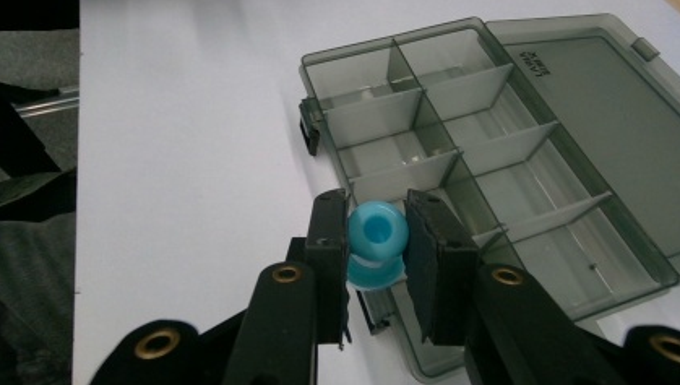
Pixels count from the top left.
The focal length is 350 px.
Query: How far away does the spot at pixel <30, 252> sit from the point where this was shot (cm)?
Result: 30.4 centimetres
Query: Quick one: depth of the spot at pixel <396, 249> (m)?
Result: 0.085 metres
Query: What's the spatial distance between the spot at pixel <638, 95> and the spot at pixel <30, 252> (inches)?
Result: 20.1 inches
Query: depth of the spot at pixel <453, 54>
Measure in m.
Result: 0.258 metres
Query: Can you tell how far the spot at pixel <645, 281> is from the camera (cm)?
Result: 17.2 centimetres
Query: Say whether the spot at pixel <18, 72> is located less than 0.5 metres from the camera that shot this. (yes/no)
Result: No
